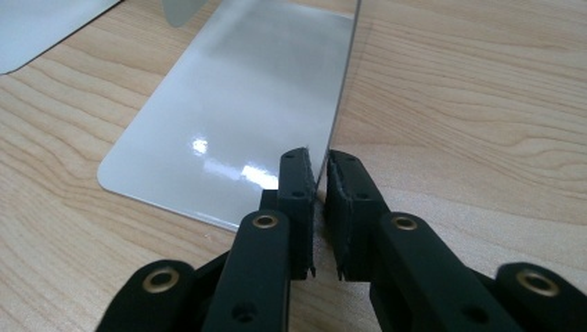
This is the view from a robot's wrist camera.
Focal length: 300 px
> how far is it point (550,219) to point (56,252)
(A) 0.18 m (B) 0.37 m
A
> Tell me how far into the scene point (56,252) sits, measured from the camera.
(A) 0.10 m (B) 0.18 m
A
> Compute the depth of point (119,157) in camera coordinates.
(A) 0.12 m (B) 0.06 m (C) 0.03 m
A
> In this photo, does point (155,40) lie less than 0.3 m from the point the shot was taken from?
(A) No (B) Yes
B
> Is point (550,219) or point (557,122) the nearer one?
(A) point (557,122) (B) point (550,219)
B
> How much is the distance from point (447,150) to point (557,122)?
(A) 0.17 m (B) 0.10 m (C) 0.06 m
C
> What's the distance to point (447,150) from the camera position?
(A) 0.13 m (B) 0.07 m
A
